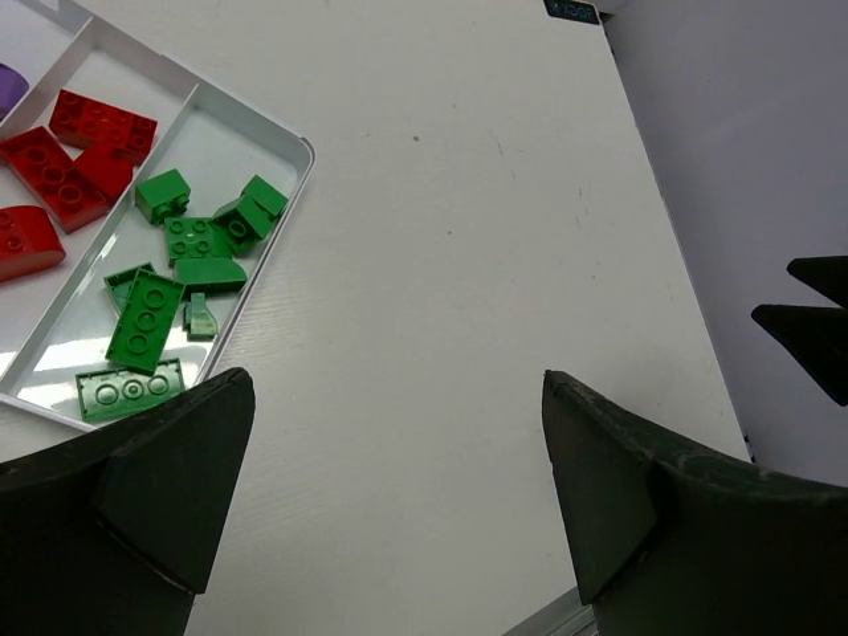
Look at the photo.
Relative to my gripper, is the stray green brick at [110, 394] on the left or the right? left
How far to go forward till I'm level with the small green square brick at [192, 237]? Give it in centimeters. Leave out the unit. 21.0
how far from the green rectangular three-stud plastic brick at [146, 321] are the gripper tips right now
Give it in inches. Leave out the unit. 10.6
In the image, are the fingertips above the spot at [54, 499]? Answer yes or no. yes
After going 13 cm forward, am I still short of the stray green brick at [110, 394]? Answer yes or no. no
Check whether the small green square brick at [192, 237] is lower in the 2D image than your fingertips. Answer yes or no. no
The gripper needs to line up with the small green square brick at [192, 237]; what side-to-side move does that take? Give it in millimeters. 161 left
